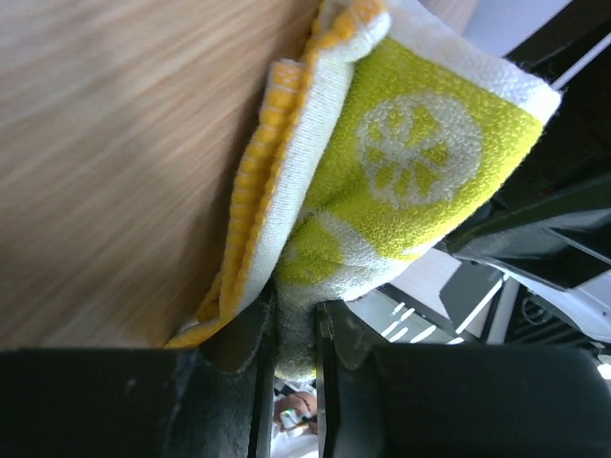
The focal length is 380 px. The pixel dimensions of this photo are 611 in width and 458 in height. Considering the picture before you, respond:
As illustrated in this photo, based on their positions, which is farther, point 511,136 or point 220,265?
point 220,265

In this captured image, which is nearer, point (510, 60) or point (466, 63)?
point (466, 63)

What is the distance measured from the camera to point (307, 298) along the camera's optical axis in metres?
0.108

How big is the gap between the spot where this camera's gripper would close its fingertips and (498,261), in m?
0.092

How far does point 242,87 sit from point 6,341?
2.41 inches

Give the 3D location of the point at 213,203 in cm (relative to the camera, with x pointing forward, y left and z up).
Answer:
(9.8, 2.4, 0.7)

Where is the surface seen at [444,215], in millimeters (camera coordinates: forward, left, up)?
(100, -37, 4)

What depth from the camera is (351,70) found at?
92mm

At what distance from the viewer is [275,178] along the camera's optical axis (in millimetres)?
92

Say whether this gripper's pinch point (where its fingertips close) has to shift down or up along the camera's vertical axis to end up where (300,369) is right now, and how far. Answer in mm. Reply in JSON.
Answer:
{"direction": "down", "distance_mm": 26}

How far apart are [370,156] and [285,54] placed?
0.108 feet

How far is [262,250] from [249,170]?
0.84 inches

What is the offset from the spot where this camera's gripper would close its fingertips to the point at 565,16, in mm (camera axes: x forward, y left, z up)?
(23, -124, 118)

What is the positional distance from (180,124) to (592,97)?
20.2 cm

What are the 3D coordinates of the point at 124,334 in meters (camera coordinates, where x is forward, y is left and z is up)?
(0.093, 0.045, -0.026)

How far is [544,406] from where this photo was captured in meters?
0.031

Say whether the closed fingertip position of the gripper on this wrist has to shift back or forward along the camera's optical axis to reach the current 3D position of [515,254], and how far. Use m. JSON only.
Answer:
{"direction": "forward", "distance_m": 0.021}

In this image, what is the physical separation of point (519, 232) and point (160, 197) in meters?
0.137

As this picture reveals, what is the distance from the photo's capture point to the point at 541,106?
8.6cm

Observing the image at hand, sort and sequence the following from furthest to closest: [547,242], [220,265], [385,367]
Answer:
[547,242] → [220,265] → [385,367]

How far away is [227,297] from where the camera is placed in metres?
0.109

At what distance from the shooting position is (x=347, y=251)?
0.349 ft

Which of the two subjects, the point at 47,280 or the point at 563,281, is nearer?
the point at 47,280

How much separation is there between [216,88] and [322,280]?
0.061 metres

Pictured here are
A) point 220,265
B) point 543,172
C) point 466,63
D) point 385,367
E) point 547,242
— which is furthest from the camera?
point 543,172

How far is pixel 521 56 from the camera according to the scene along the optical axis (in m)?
0.175

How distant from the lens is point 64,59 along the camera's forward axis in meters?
0.041
